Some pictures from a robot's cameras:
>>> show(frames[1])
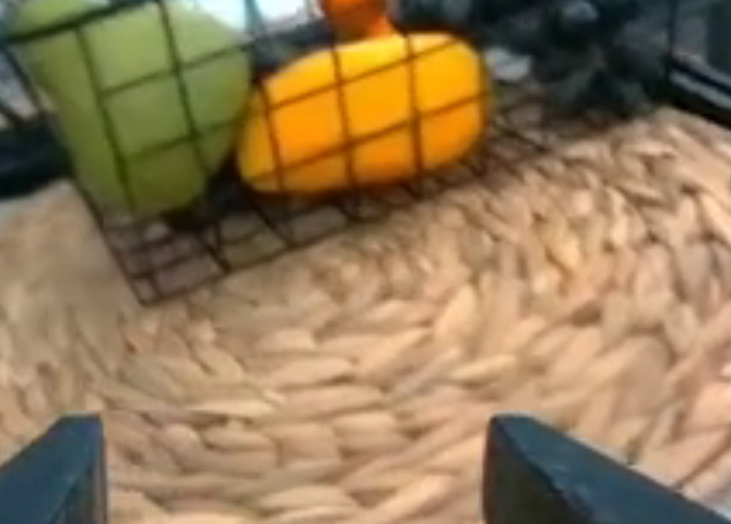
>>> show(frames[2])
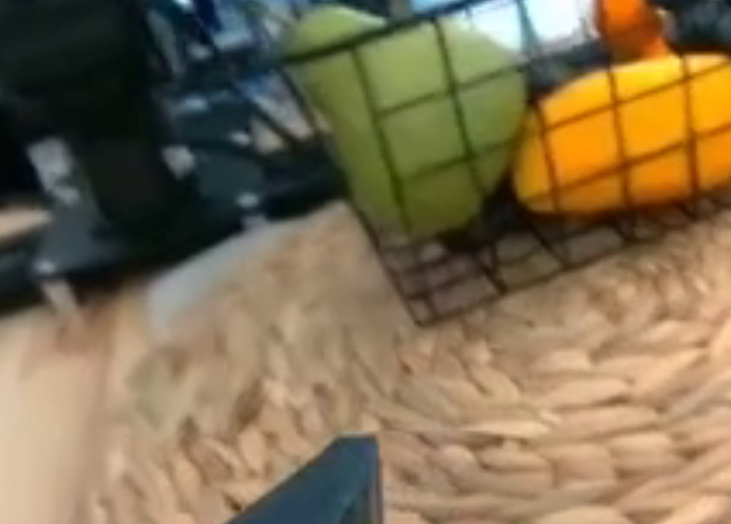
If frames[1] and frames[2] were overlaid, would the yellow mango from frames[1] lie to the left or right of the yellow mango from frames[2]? left
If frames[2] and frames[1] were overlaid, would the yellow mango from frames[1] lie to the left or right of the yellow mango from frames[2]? left
